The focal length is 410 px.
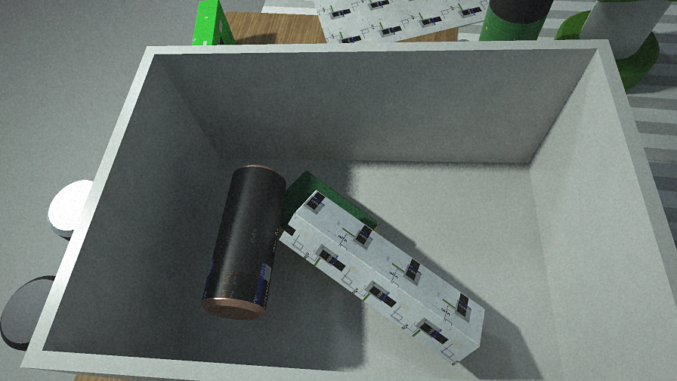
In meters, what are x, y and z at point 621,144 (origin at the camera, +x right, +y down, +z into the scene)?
(0.194, -0.032, 0.283)

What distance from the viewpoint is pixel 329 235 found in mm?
344

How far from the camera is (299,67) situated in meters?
0.36

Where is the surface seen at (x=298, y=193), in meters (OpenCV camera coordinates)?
(-0.042, 0.004, 0.427)

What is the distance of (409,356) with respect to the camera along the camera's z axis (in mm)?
381

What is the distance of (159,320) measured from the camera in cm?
37.4

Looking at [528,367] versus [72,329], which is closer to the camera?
[72,329]

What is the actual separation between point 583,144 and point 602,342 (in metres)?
0.15

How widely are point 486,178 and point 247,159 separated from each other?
278mm

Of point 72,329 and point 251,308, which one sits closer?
point 72,329

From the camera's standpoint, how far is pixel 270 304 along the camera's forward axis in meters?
0.41

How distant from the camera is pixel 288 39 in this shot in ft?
1.95

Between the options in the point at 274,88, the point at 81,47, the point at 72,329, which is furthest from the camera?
the point at 81,47

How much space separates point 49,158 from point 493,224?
151.6 cm

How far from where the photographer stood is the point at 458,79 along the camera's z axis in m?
0.36

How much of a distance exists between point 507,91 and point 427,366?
25.7 cm

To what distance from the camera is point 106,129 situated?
145.0cm

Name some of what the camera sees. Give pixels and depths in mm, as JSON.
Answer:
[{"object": "can", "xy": [245, 245], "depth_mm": 346}, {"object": "box", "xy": [385, 278], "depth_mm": 338}]
